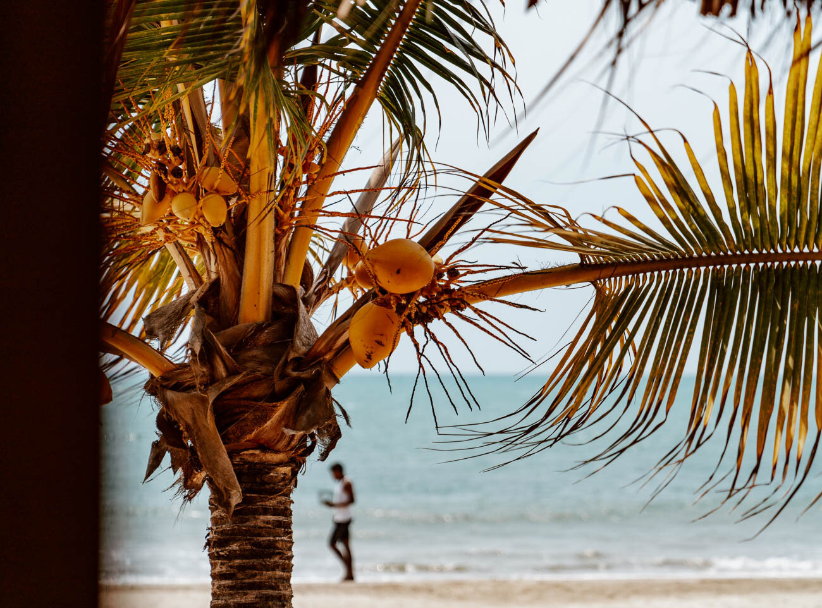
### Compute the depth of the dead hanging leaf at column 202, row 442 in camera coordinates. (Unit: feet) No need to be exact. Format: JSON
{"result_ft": 14}

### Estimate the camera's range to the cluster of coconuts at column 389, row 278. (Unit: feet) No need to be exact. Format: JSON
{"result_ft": 13}

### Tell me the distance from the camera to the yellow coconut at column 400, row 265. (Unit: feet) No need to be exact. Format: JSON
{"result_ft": 13}

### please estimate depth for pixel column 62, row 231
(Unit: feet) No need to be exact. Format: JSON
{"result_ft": 7}

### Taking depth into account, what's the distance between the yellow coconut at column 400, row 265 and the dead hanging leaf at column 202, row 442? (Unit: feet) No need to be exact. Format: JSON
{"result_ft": 3}

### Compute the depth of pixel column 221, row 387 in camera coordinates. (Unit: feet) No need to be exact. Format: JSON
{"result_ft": 14}

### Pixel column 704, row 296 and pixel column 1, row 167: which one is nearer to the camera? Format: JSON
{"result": "pixel column 1, row 167"}

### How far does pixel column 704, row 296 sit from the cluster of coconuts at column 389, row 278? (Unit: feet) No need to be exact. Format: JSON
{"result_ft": 4}

